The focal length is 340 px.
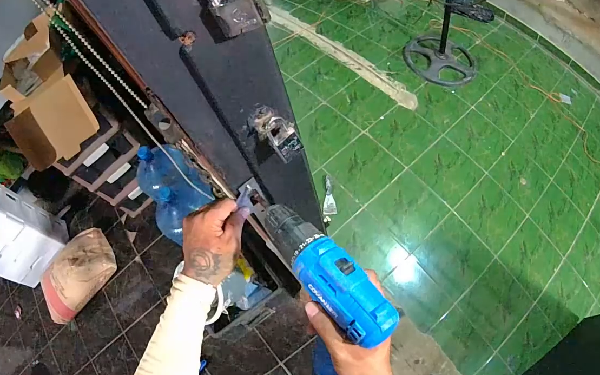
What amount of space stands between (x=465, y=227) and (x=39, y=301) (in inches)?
99.41

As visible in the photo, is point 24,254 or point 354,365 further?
point 24,254

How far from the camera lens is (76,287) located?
1.414m

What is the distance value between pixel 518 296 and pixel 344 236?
2.979 feet

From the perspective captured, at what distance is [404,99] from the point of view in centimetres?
177.6

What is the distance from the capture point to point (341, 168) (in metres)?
1.666

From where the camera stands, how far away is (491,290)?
1.286 metres

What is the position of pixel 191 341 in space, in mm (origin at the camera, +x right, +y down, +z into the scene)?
(-129, 183, 353)

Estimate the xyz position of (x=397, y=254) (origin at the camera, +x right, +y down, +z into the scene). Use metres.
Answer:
(0.433, 0.284, 1.407)

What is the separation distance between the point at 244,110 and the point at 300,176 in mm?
180

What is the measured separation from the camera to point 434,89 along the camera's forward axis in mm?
1788

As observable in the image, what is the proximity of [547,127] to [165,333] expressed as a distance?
7.051ft

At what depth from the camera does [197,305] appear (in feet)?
1.191

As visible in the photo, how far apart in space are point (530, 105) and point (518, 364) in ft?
4.866

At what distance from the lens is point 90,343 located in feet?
4.670

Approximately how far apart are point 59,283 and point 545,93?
10.378 feet

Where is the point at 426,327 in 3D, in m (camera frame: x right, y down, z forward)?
(0.551, 0.570, 1.254)

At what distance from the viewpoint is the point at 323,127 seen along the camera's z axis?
1754 mm

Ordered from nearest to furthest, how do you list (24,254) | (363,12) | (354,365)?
(354,365) < (24,254) < (363,12)

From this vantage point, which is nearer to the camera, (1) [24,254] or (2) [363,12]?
(1) [24,254]

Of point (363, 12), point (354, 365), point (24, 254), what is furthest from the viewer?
point (363, 12)

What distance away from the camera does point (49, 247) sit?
157.4 cm
